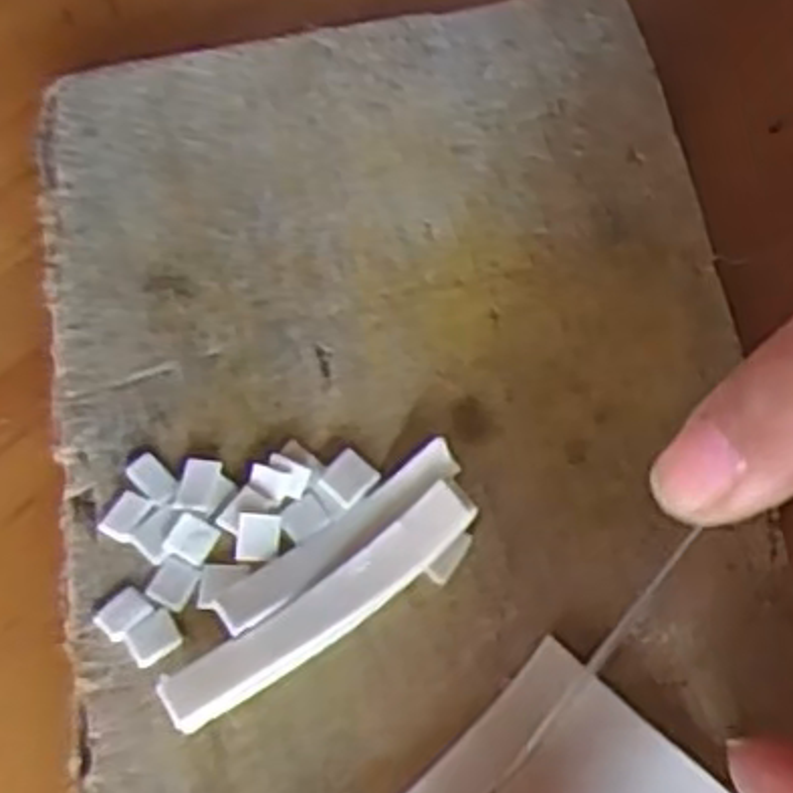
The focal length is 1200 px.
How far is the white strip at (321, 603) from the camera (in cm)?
16.4
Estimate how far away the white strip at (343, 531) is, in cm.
16.9
